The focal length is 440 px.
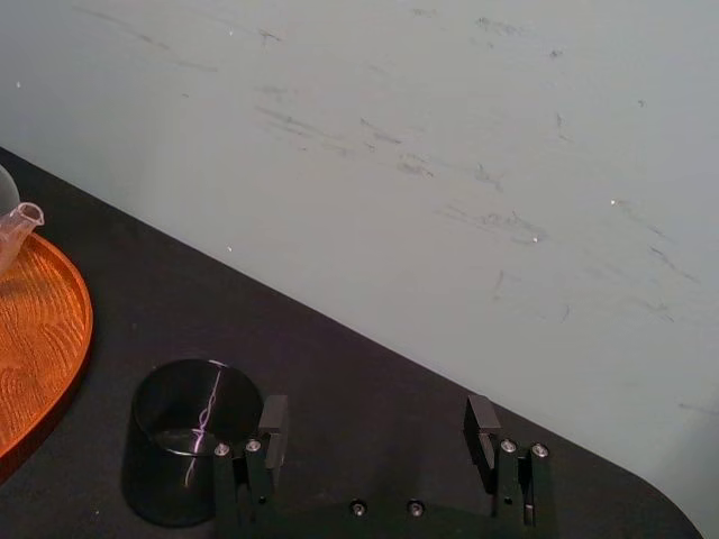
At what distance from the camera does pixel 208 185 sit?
44.8cm

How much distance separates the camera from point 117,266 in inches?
15.58

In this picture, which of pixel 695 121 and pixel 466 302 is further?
pixel 466 302

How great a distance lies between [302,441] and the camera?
303 millimetres

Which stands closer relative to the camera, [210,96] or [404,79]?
[404,79]

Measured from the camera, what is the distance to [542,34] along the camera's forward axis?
32.3 centimetres

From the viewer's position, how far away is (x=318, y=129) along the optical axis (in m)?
0.397

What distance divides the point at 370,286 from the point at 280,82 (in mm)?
204

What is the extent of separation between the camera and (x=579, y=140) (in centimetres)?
33.9

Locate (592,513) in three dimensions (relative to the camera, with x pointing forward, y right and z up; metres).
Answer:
(0.350, 0.184, -0.190)

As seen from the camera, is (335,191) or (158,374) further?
(335,191)

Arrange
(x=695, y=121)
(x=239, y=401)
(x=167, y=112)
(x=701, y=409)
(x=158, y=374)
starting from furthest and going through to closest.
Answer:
(x=167, y=112), (x=701, y=409), (x=695, y=121), (x=239, y=401), (x=158, y=374)

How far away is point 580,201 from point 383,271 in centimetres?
17.9

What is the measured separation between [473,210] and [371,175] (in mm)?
95

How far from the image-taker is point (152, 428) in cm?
26.2

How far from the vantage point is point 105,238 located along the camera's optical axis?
16.84 inches

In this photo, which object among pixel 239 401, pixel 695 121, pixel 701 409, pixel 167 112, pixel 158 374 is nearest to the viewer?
pixel 158 374

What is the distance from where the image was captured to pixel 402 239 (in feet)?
1.341

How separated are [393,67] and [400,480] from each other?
0.317 m

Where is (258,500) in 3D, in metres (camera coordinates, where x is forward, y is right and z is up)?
(0.140, -0.033, -0.072)

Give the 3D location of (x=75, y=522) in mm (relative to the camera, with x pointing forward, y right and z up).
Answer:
(213, -139, -120)

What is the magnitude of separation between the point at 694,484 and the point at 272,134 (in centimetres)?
51.1

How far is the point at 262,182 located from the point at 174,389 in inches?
9.36
